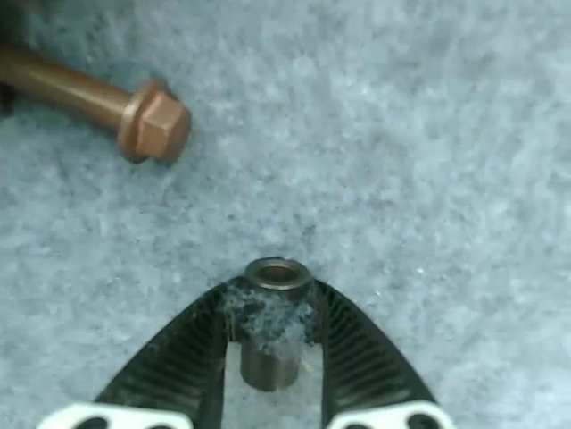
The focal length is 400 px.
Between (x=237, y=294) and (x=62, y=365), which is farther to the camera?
(x=62, y=365)

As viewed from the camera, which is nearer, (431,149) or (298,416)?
(431,149)

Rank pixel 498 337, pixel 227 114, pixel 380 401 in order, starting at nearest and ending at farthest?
1. pixel 380 401
2. pixel 227 114
3. pixel 498 337

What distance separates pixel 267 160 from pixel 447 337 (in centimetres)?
7.6

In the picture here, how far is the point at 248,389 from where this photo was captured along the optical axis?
133 millimetres

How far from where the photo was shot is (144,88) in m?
0.089

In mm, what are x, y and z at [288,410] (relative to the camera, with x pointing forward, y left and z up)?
(135, 2, -65)

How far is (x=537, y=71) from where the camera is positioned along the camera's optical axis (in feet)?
0.308

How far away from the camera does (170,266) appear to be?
117 mm

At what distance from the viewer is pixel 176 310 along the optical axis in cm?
12.2

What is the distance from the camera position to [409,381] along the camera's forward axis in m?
0.084

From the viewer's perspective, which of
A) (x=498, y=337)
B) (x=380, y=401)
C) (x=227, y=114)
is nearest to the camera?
(x=380, y=401)

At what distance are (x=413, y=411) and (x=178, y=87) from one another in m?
0.088

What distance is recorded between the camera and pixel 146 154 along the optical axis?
9.1 centimetres

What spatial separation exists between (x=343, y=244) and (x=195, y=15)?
0.222 ft

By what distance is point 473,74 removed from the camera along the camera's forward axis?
95mm

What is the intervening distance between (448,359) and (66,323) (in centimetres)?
11.9

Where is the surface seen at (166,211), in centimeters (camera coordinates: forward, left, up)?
(11.1, 3.5, 0.1)

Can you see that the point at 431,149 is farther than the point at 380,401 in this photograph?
Yes

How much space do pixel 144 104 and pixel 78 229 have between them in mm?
47

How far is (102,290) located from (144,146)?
0.178 feet

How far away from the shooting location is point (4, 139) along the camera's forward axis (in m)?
0.105

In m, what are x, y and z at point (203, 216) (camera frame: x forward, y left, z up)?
(0.111, 0.025, -0.001)
